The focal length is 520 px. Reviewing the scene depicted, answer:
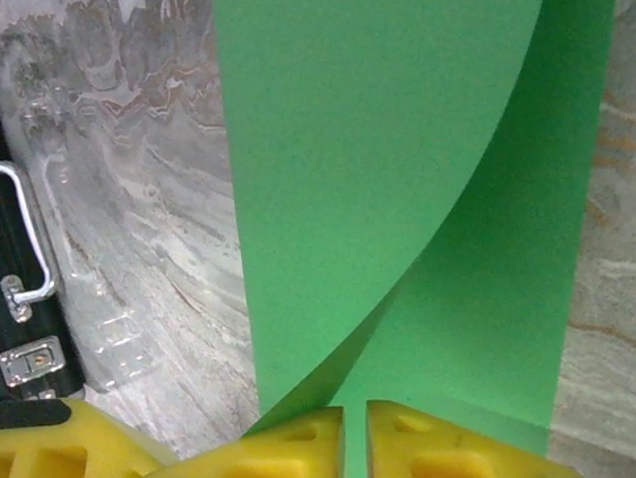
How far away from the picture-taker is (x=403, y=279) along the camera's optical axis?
0.11m

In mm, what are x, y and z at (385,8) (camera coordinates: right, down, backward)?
(12, -42, -93)

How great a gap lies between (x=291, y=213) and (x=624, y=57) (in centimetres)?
8.7

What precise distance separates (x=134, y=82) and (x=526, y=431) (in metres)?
0.17

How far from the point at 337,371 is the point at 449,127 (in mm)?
48

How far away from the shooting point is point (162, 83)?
17.3cm

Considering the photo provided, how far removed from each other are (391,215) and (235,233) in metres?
0.07

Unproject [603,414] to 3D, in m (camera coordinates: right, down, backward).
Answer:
(0.047, 0.029, -0.082)

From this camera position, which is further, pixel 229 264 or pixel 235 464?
pixel 229 264

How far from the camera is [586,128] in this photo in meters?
0.07

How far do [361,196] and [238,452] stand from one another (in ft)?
0.19

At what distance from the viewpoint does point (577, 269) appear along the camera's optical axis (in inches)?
3.08

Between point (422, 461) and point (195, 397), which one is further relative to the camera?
point (195, 397)

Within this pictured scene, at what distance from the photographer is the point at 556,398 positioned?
0.289 ft

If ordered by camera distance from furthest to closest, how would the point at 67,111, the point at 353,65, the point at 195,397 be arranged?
the point at 67,111 → the point at 195,397 → the point at 353,65

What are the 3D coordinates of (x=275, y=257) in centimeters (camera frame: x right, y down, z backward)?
(-1.2, 0.5, -14.8)

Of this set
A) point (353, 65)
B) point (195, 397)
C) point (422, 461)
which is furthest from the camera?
point (195, 397)

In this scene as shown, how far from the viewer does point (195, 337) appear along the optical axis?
0.21 meters

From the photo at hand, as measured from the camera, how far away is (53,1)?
236mm

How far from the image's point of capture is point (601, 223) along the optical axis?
0.241ft

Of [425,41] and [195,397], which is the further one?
[195,397]

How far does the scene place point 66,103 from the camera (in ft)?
0.86

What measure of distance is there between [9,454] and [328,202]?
0.08 m
